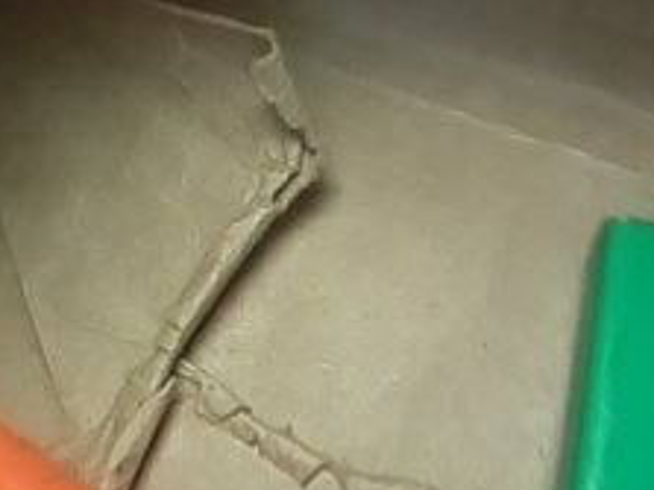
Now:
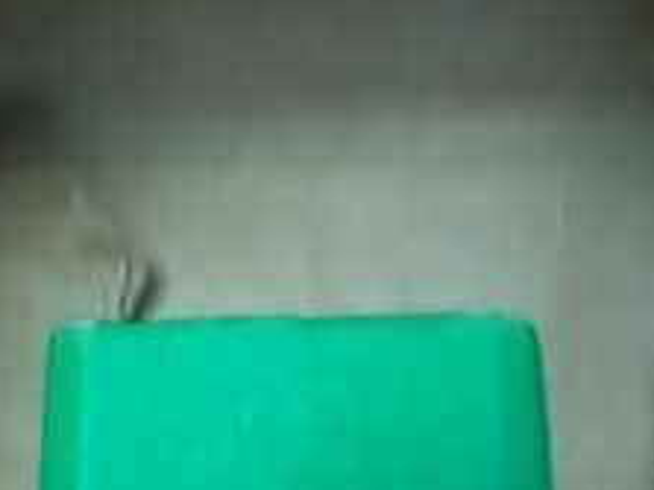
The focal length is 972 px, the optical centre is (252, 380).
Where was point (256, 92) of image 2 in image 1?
[516, 23]
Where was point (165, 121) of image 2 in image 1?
[401, 23]
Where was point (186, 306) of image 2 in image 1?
[349, 227]
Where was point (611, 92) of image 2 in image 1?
out of view
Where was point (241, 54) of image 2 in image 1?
out of view
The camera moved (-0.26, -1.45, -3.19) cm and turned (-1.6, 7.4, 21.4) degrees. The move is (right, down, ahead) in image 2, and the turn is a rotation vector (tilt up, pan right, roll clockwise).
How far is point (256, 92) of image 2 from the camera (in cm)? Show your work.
Match in image 1: (516, 23)
Lens distortion: small
With the camera's turn undone = (516, 23) rotated by (1.6, -7.4, -21.4) degrees = (239, -50)
Disparity in y = -50 - 92 = -142 px
Pixels from centre = -50 - 380 = -430 px
Depth = (focal length * move down - pixels from centre * move ahead) / disparity = (972 * (-1.45) - (-430) * (-3.19)) / (-142) = (-1409.4 - 1371.7) / (-142) = -2781.1 / (-142) = 19.6 cm
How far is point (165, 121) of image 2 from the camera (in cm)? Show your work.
Match in image 1: (401, 23)
Lens distortion: small
With the camera's turn undone = (401, 23) rotated by (1.6, -7.4, -21.4) degrees = (132, -14)
Disparity in y = -14 - 121 = -135 px
Pixels from centre = -14 - 380 = -394 px
Depth = (focal length * move down - pixels from centre * move ahead) / disparity = (972 * (-1.45) - (-394) * (-3.19)) / (-135) = (-1409.4 - 1256.86) / (-135) = -2666.26 / (-135) = 19.8 cm
